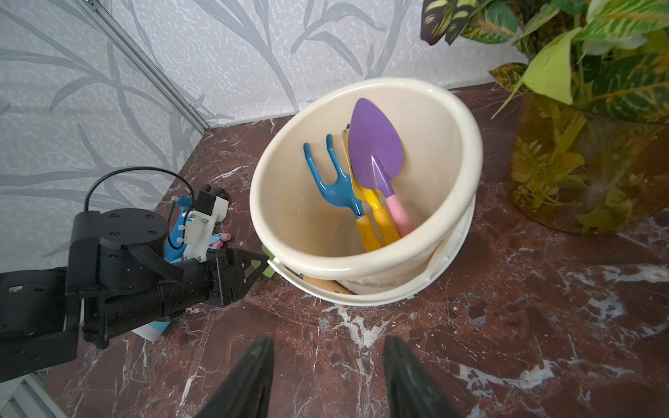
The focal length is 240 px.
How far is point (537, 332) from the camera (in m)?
0.251
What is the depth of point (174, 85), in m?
0.731
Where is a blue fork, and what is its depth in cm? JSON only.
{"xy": [339, 194], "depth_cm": 30.9}
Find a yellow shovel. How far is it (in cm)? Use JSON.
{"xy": [376, 214], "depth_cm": 30.3}
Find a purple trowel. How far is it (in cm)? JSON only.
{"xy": [376, 152], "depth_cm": 29.5}
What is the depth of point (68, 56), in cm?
55.4
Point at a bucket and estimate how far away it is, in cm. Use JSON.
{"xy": [290, 202], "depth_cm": 29.6}
